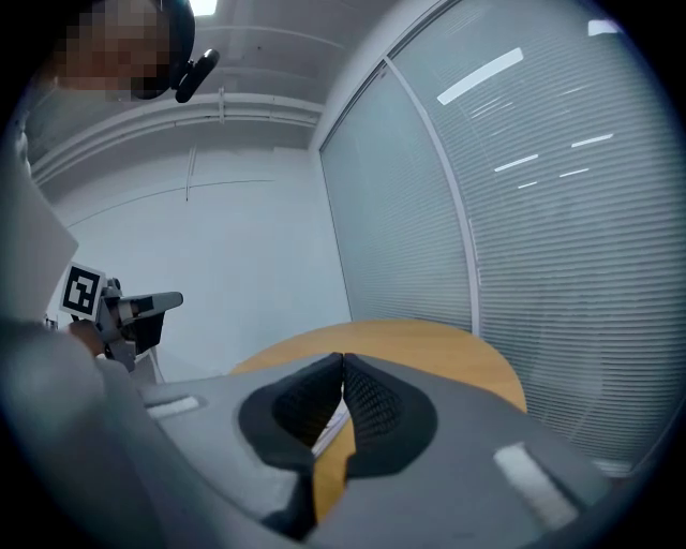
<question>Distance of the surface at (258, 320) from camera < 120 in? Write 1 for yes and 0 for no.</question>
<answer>1</answer>
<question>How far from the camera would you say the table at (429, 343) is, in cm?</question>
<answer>It's 54.0 cm away.</answer>
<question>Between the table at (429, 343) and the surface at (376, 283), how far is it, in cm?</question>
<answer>I get 64.1 cm.</answer>
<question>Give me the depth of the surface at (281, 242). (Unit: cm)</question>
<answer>Somewhere near 153.3 cm.</answer>
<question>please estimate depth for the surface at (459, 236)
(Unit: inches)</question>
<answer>Approximately 24.0 in.</answer>
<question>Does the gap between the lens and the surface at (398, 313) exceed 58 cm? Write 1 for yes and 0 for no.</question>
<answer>1</answer>
